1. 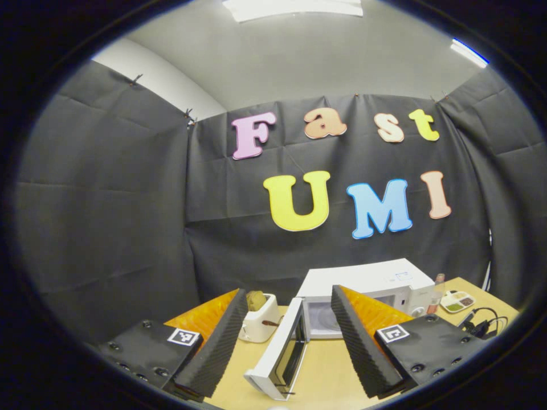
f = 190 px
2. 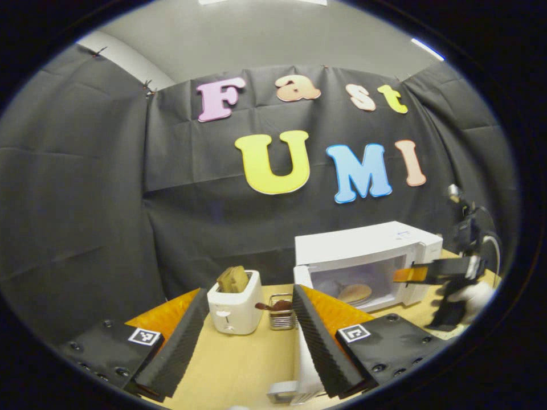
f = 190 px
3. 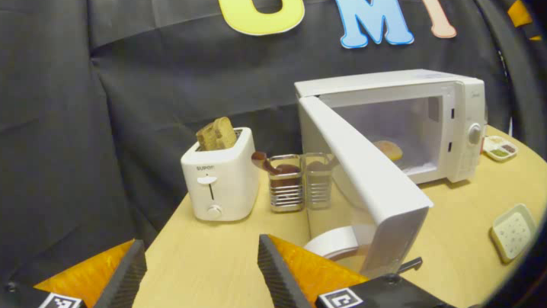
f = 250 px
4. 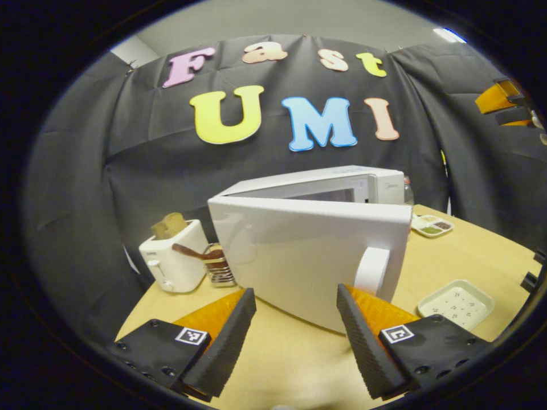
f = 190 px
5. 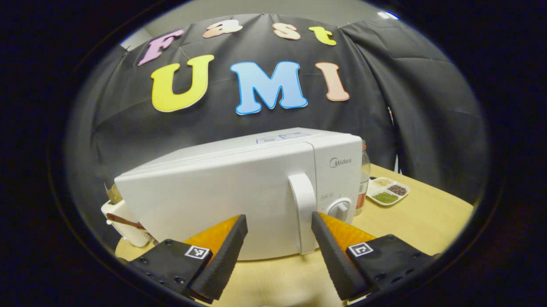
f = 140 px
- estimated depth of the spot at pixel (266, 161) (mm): 152
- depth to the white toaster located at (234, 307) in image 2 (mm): 393
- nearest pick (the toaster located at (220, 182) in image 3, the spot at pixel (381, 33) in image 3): toaster located at (220, 182) in image 3
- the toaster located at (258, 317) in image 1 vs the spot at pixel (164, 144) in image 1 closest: toaster located at (258, 317) in image 1
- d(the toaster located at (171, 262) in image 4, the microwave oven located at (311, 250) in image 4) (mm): 384
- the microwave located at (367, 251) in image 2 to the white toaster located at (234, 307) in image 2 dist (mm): 377
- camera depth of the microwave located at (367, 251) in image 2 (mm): 411
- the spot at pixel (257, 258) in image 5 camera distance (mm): 199
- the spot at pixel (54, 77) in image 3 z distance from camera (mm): 470
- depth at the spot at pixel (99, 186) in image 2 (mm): 464
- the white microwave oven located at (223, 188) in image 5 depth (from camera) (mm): 152
